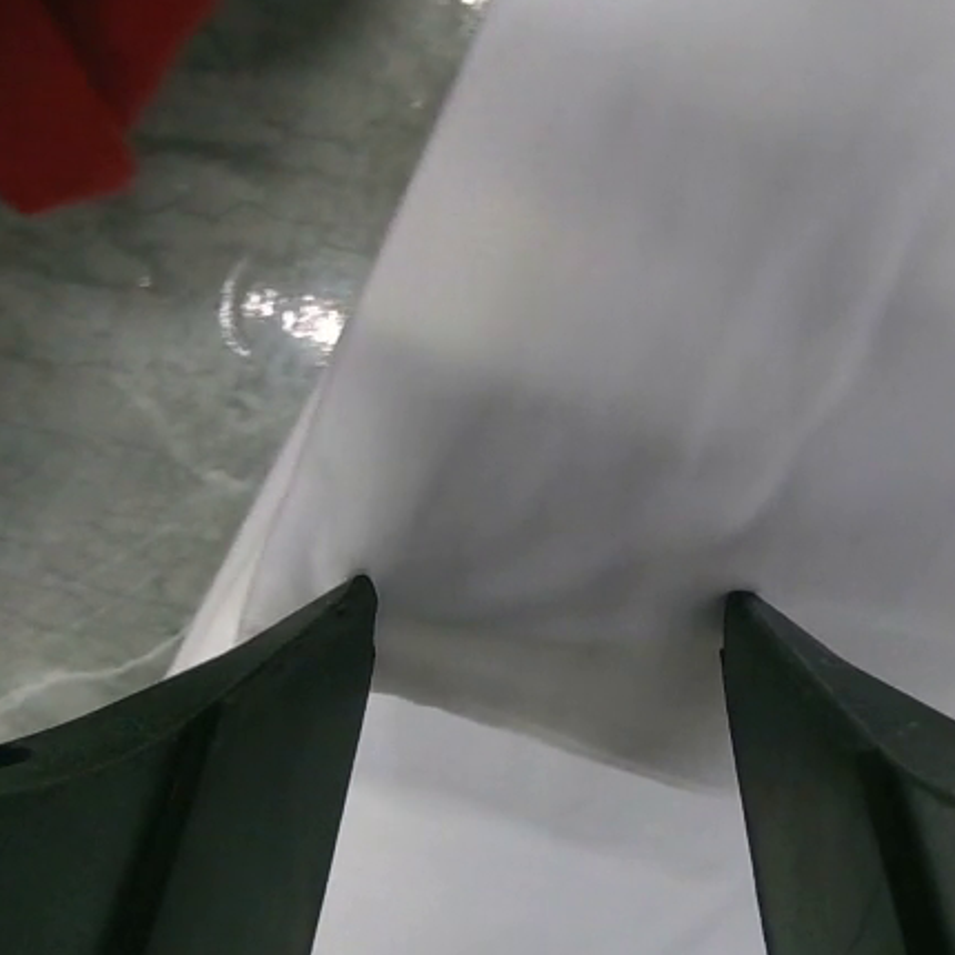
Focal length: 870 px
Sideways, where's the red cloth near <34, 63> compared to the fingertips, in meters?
Left: 0.042 meters.

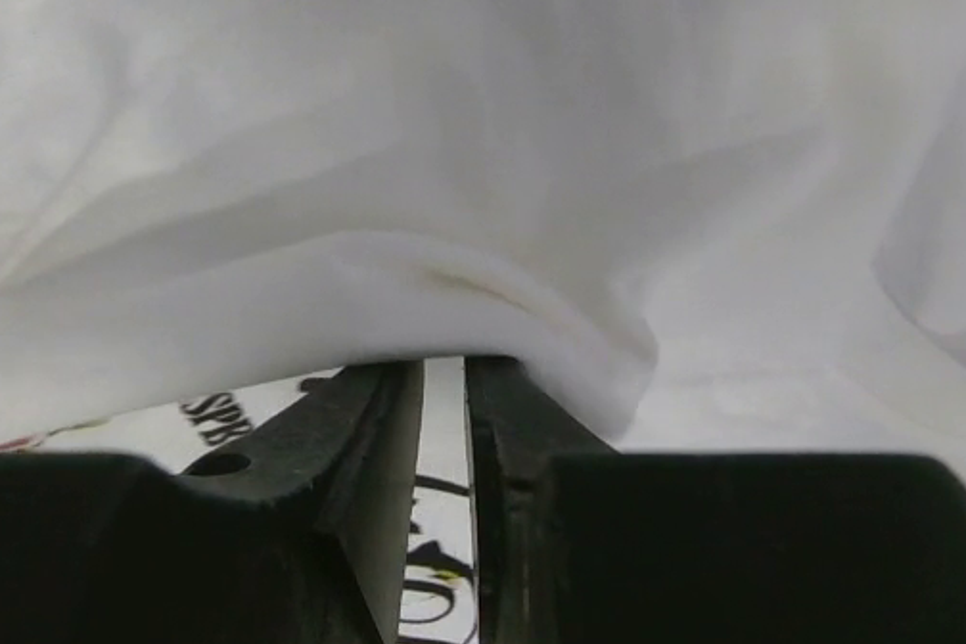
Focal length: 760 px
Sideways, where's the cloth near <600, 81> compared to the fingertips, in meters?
Right: 0.030 meters.

